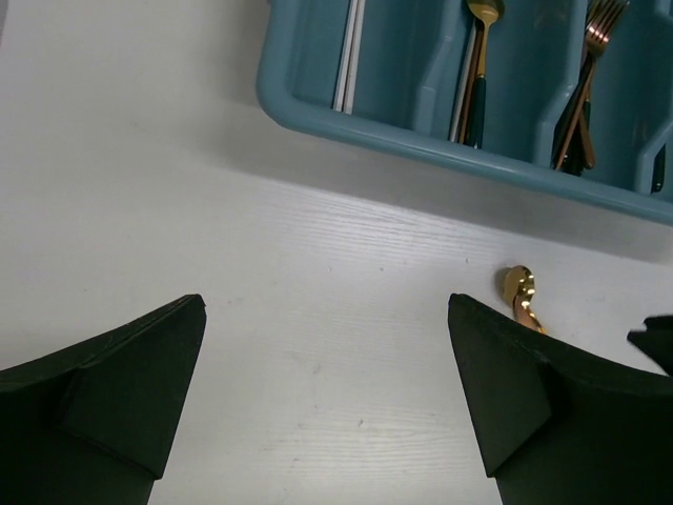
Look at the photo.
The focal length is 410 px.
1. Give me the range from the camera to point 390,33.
37.8 cm
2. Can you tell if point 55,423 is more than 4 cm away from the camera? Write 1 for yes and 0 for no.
1
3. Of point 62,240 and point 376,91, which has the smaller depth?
Point 62,240
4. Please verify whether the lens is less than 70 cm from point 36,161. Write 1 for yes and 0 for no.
1
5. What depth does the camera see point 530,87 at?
38.1 cm
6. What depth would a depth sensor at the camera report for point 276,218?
35.8 cm
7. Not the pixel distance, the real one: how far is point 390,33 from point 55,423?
39.9 cm
